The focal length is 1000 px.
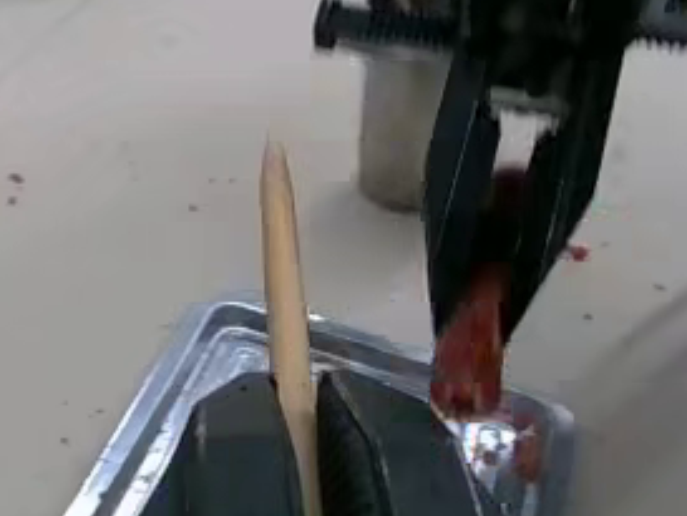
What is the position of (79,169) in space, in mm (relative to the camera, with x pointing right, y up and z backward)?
(-120, 40, -446)

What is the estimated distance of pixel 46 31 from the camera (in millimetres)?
549

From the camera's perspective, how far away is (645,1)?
239 millimetres

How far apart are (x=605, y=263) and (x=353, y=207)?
10.9 centimetres

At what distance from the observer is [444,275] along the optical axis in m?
0.253

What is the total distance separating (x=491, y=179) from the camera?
25.2 cm

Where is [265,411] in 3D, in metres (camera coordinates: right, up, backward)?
(-0.007, -0.013, -0.082)

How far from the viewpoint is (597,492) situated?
12.88 inches

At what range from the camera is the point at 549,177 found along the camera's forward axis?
245 millimetres

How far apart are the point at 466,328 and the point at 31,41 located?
37.6 centimetres

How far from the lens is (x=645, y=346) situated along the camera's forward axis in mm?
394

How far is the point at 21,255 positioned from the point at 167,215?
6.7 cm

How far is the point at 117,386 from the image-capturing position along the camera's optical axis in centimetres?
33.3

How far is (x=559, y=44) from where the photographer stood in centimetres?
24.1

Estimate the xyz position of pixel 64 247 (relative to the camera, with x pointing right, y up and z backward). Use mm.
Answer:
(-114, 4, -396)

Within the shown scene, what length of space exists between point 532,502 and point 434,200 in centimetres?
12.0

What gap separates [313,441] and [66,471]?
9.11 inches
